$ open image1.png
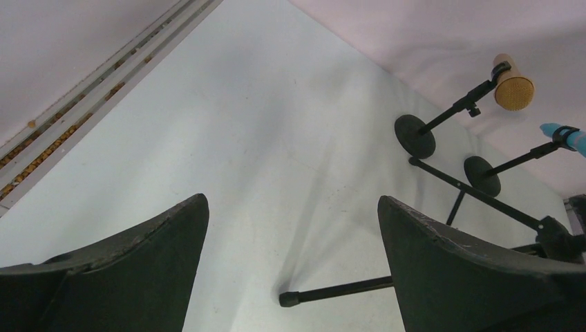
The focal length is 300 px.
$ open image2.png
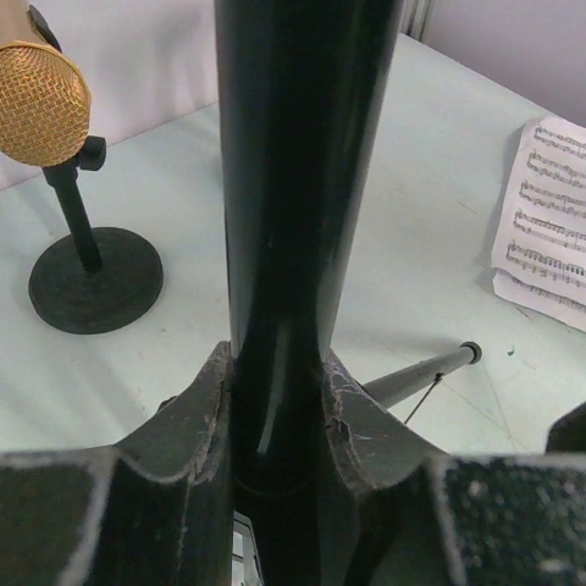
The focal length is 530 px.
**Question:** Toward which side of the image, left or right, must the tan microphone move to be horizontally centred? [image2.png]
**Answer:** right

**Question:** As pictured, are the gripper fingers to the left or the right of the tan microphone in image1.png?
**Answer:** left

